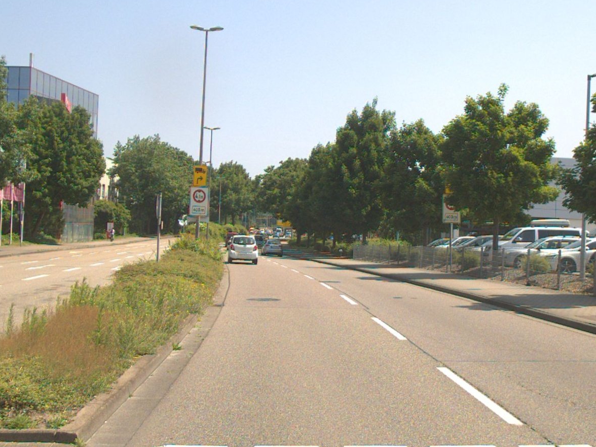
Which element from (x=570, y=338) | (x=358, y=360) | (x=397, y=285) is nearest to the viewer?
(x=358, y=360)

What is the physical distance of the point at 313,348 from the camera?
1148 cm

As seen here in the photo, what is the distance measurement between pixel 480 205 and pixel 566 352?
21.3m

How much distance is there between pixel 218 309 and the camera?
56.3ft

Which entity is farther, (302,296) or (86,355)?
(302,296)

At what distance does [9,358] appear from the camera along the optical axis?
25.1 feet

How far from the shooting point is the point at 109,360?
27.7 ft

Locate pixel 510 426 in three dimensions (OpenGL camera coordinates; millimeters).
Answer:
(1790, -1630, -6840)

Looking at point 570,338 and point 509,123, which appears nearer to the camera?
point 570,338

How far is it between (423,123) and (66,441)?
4262 cm

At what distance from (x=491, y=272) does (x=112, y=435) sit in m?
27.3

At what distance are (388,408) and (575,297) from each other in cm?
1428

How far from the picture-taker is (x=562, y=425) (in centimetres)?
679

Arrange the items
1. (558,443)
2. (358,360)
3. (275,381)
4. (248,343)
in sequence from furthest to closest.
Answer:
(248,343)
(358,360)
(275,381)
(558,443)

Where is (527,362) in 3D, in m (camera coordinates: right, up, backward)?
(2.95, -1.69, -10.42)

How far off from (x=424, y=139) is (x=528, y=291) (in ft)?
75.7

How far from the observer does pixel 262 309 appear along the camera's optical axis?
1738cm

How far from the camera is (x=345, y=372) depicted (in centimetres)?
939

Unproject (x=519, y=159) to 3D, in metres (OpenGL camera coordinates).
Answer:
(8.57, 2.35, -31.56)

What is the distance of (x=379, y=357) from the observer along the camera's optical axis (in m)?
10.8

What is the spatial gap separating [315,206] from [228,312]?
49164 mm

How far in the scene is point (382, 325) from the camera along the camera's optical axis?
48.3ft

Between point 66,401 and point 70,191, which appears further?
point 70,191
